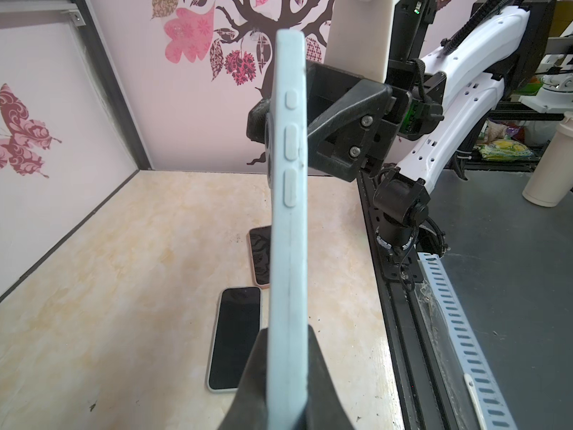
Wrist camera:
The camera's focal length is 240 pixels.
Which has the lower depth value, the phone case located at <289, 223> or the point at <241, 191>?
The phone case located at <289, 223>, by the look of it.
